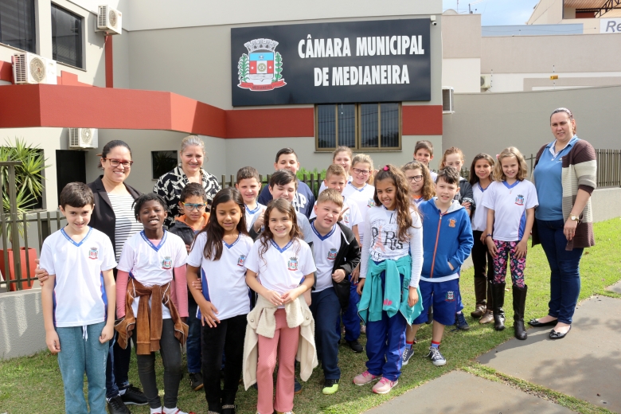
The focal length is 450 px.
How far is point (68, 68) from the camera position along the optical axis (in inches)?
447

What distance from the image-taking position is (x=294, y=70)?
13258 millimetres

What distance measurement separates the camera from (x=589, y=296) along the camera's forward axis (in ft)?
17.3

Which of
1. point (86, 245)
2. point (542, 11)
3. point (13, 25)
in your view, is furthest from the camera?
point (542, 11)

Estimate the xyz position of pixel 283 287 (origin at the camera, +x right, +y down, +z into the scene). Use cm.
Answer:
(-19, 56, 312)

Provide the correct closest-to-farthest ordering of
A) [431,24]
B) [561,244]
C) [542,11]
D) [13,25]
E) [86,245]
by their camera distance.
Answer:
[86,245], [561,244], [13,25], [431,24], [542,11]

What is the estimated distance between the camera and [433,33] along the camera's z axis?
12.8 meters

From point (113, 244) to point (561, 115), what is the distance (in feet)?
13.3

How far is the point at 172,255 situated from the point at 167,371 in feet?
2.56

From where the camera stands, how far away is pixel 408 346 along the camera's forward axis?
3902 mm

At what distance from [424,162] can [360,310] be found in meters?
2.14

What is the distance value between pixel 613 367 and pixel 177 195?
381cm

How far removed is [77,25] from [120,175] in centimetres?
1083

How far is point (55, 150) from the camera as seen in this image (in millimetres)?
11242

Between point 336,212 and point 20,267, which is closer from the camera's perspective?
point 336,212

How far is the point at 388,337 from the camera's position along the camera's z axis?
3516 millimetres

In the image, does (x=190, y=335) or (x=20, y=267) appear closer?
(x=190, y=335)

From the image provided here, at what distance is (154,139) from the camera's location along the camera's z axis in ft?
41.6

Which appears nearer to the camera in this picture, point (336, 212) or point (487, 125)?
point (336, 212)

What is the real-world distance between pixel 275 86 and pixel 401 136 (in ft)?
13.2

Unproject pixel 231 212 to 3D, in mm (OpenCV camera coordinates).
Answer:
(-543, 35, 3086)

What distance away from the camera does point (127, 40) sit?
1405 cm

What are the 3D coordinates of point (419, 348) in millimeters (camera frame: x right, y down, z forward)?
(998, 1298, 4133)
